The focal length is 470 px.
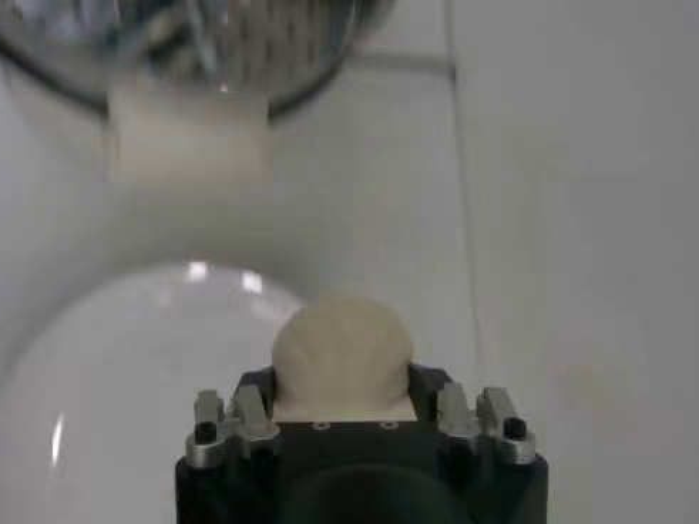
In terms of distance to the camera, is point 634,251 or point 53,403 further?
point 634,251

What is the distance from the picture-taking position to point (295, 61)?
1.095 ft

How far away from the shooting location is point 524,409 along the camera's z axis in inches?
20.20

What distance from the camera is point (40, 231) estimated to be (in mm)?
379

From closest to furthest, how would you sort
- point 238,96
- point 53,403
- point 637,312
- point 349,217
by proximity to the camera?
point 238,96 → point 53,403 → point 637,312 → point 349,217

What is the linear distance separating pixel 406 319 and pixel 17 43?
0.408m

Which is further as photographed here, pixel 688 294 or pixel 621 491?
pixel 621 491

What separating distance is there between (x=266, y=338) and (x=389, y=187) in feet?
0.704

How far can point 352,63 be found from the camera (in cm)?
52.4

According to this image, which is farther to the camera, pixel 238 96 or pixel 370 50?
pixel 370 50

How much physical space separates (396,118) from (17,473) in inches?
19.31

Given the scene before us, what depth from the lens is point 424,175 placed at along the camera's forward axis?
54.6 cm

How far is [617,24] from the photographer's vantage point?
421 mm

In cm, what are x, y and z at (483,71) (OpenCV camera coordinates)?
(15.6, -22.3, 56.3)

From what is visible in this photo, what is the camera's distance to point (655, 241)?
394 millimetres

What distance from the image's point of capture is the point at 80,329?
0.366 metres

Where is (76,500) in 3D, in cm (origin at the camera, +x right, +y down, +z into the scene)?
(-22.3, 19.4, 36.3)

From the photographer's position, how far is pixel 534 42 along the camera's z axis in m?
0.493

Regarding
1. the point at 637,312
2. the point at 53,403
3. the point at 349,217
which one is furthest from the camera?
the point at 349,217

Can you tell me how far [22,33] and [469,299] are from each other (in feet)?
1.562

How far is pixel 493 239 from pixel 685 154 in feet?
0.667

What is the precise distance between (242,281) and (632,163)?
0.352 meters

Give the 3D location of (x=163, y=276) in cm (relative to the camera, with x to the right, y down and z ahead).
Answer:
(-16.0, 1.3, 39.3)
